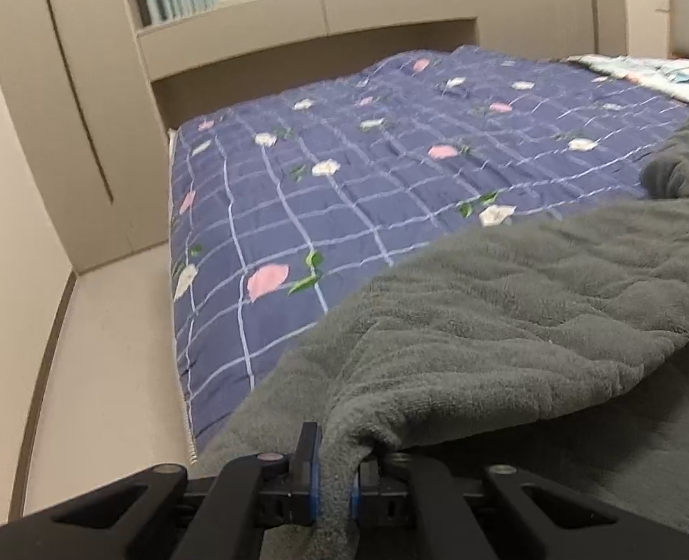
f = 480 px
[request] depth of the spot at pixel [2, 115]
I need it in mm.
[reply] 1239 mm
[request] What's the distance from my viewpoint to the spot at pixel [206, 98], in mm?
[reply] 1766 mm
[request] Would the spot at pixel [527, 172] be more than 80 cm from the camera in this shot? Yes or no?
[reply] no
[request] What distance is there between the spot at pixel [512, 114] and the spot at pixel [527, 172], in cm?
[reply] 29.0 cm
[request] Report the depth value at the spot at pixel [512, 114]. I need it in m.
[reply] 0.774 m
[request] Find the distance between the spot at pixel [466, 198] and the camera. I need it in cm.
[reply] 50.0 cm
